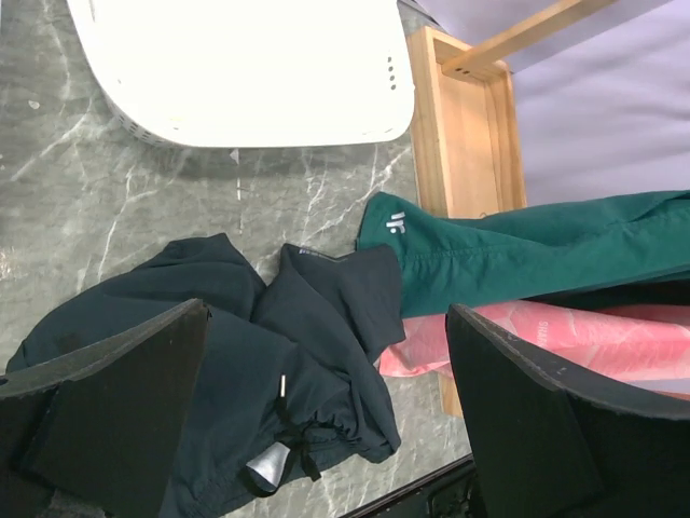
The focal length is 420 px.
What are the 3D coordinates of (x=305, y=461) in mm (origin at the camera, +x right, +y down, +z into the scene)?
(-37, 196, 413)

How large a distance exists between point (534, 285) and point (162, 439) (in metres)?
0.35

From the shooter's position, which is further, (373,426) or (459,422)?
(459,422)

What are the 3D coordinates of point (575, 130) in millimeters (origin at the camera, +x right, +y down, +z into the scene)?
(441, -250, 795)

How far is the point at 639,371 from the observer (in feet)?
1.16

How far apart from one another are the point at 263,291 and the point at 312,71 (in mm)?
242

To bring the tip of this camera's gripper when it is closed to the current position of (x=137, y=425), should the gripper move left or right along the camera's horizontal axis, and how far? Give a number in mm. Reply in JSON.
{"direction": "left", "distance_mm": 43}

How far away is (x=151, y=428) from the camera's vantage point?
10.7 cm

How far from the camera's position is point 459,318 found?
0.13m

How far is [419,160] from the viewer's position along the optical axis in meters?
0.63

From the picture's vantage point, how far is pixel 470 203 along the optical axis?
71.8cm

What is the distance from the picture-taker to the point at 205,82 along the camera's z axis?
0.39m

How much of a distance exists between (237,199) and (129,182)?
0.348ft

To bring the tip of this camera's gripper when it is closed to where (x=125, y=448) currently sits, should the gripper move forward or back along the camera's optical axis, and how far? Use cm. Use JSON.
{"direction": "back", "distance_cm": 5.5}

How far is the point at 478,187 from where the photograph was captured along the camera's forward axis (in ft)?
2.42

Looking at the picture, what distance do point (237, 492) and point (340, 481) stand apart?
0.453 ft

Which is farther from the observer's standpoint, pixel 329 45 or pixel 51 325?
pixel 329 45

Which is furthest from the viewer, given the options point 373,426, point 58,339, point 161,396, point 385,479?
point 385,479

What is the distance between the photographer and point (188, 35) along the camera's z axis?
14.93 inches

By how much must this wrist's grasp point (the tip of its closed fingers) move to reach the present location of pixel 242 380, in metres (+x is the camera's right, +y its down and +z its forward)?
(-0.077, 0.079, 0.195)

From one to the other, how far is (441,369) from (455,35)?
596 mm

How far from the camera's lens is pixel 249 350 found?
1.149ft

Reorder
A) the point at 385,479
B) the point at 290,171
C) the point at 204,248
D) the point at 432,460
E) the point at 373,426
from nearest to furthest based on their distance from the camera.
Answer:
the point at 204,248 < the point at 373,426 < the point at 290,171 < the point at 385,479 < the point at 432,460

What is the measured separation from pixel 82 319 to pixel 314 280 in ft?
0.69

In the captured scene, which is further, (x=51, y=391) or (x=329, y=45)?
(x=329, y=45)

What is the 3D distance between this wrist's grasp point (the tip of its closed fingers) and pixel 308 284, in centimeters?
28.7

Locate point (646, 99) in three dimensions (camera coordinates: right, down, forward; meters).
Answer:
(0.516, -0.275, 0.710)
